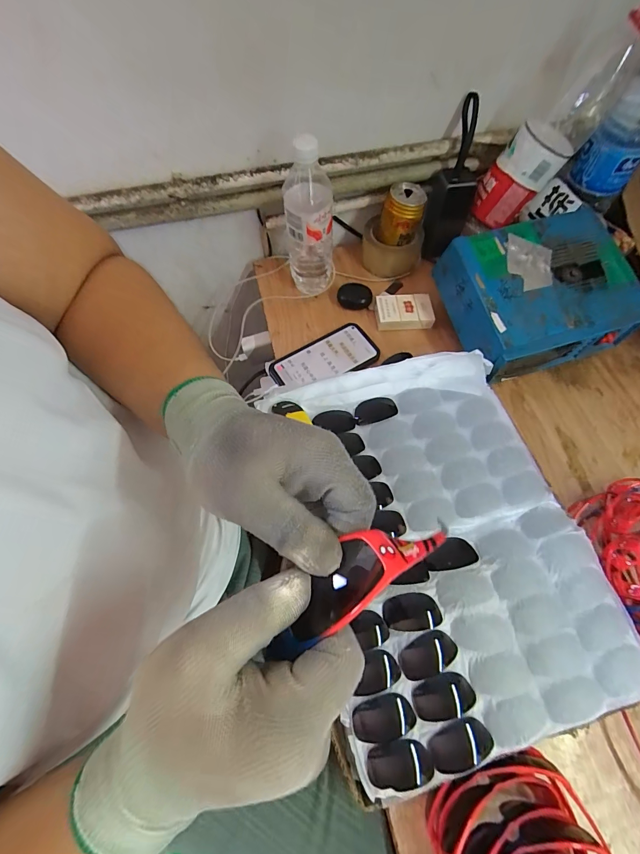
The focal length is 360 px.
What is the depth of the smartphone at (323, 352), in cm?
55.2
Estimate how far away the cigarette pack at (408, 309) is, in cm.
58.5
